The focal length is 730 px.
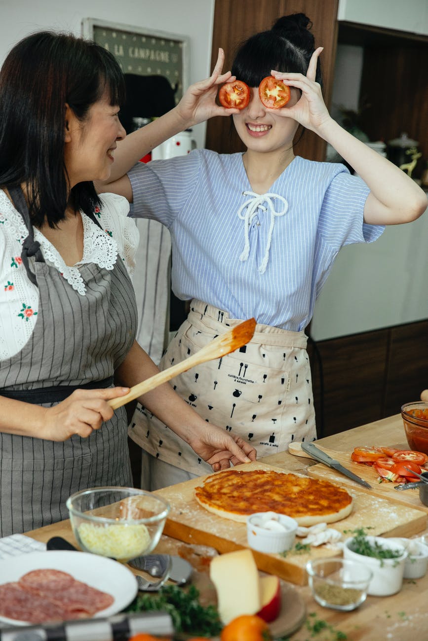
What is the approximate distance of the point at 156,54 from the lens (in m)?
2.80

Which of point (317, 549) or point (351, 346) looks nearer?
point (317, 549)

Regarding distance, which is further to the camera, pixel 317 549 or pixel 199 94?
pixel 199 94

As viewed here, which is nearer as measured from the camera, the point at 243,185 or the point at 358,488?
the point at 358,488

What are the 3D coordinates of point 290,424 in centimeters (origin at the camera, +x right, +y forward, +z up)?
(19, 179, -26)

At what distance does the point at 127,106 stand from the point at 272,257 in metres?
1.26

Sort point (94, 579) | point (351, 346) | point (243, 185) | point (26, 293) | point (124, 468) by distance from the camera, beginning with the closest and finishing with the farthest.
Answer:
1. point (94, 579)
2. point (26, 293)
3. point (124, 468)
4. point (243, 185)
5. point (351, 346)

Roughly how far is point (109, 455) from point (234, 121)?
35.1 inches

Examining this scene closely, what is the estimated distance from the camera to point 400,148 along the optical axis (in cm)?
360

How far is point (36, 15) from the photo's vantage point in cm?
245

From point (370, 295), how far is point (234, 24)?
142 centimetres

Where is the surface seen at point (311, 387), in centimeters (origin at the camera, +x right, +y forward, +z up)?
(25, 187, -17)

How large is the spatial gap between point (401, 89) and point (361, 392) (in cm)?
156

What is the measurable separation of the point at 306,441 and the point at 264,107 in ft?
2.63

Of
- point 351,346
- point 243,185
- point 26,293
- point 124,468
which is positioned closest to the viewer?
point 26,293

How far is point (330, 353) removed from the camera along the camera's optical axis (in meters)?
3.39

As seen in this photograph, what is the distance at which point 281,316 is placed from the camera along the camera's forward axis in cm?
176

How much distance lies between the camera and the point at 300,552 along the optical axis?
1066 millimetres

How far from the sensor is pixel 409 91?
372 cm

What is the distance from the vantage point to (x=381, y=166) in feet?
5.48

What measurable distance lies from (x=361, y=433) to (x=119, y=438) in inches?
23.4

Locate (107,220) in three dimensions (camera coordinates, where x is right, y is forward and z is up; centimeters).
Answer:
(-23, 161, 22)

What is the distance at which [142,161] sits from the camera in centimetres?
267
